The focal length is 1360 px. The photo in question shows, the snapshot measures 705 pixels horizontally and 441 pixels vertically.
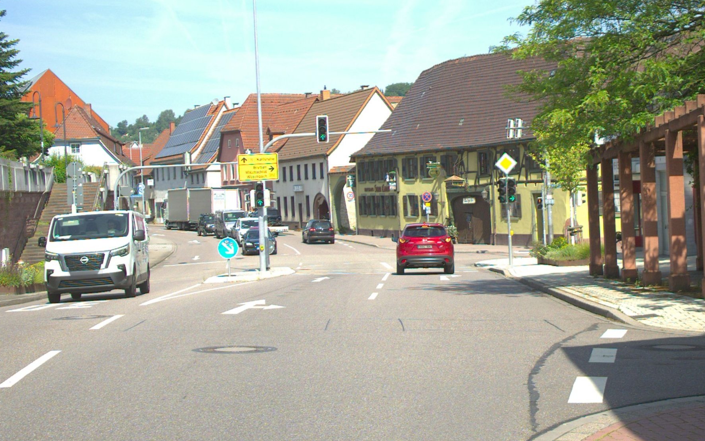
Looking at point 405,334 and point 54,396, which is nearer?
point 54,396

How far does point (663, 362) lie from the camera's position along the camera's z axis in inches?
509

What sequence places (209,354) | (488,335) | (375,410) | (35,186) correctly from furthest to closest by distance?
(35,186) > (488,335) > (209,354) > (375,410)

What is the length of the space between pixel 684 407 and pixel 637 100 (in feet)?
53.7

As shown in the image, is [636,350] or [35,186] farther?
[35,186]

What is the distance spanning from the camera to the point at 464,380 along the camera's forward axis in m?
11.4

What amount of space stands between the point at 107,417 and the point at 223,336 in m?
6.25

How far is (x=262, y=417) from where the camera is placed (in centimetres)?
959

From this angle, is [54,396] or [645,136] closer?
[54,396]

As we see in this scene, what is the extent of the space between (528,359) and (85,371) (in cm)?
419

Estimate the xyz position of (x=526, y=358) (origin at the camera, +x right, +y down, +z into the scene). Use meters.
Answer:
(1.66, 1.31, 12.96)

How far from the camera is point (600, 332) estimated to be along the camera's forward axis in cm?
1675

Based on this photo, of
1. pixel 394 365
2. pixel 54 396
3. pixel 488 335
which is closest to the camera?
pixel 54 396

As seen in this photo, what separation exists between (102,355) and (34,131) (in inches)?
2373

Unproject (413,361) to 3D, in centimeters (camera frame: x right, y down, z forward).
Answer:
(58, 132, 1284)

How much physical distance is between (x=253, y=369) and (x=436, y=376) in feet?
5.81

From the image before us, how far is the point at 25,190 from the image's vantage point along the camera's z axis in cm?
5635

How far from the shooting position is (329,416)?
959 centimetres

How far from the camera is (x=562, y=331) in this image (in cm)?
1654

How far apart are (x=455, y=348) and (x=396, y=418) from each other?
4.64 m

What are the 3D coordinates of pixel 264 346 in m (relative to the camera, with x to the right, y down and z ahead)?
(-0.97, 1.36, 14.81)

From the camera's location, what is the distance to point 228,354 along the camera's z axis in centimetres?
1355

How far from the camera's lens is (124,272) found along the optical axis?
3022 centimetres
